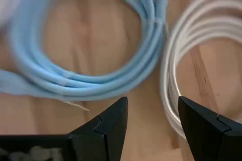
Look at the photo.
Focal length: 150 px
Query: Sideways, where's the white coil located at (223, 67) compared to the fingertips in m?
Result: Right by 0.084 meters.
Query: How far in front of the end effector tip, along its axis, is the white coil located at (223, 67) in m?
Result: 0.067 meters.
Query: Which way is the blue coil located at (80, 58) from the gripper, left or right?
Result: Left.
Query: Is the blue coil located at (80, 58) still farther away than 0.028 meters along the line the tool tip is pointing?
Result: Yes.
